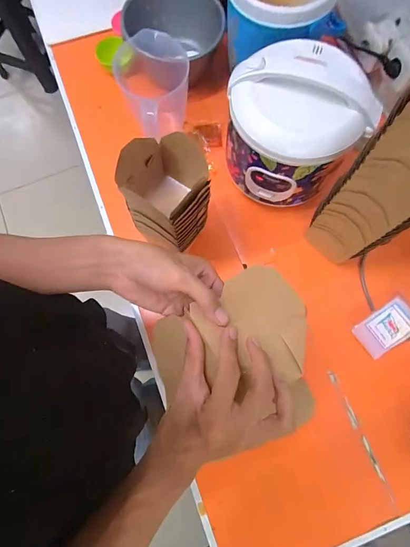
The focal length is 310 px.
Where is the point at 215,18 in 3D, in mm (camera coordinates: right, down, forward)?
(27, -633, 777)

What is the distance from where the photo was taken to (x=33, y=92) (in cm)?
172.3

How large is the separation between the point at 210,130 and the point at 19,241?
584mm

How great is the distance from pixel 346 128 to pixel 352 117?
18mm

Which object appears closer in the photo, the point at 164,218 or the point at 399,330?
the point at 164,218

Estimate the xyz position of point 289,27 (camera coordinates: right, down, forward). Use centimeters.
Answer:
(15.9, -46.4, 58.9)

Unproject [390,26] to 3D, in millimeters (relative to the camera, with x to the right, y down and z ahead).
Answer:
(398, -532, 673)

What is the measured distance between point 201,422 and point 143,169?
1.320 feet

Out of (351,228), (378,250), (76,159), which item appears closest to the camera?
(351,228)

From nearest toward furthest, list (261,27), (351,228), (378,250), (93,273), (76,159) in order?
(93,273), (351,228), (261,27), (378,250), (76,159)

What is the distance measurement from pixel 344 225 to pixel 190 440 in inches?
17.61

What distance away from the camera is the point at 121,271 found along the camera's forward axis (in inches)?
12.75

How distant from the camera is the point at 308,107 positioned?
1.707 ft

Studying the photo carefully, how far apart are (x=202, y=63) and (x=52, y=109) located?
1399 millimetres

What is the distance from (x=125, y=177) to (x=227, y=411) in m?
0.39

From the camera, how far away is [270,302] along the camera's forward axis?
35.3 centimetres

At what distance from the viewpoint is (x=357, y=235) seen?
1.787ft

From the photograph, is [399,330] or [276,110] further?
[399,330]

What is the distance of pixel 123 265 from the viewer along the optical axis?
1.064 ft

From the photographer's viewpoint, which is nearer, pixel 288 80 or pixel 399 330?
pixel 288 80

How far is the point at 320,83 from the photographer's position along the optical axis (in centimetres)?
52.2

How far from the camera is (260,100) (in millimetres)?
532

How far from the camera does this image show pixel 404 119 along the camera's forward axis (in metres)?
0.36
